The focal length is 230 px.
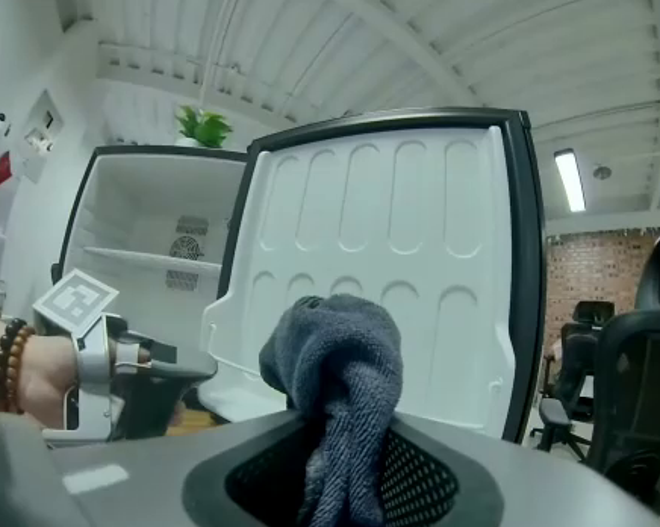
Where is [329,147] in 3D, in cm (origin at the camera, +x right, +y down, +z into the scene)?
(-0.3, -16.4, 31.3)

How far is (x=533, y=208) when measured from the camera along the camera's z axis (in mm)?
173

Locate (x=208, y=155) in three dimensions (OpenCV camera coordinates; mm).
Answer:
(-237, -215, 412)

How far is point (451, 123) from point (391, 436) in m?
0.315

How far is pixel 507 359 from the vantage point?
0.143 metres

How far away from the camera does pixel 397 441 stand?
0.064m

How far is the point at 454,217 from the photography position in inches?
8.50

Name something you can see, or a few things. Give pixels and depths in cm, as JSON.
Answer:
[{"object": "cloth", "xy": [335, 402], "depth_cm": 7.5}]

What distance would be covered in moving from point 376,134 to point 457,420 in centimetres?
34.4

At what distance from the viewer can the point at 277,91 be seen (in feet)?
6.695

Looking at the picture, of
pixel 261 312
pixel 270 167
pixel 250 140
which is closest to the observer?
pixel 261 312

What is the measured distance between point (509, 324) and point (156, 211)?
2.598ft

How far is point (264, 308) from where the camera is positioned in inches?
11.70

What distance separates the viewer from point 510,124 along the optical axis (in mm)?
196

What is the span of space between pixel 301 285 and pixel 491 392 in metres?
0.233

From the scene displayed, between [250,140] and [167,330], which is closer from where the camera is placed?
[167,330]

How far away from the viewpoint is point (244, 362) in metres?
0.291

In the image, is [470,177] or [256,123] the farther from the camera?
[256,123]
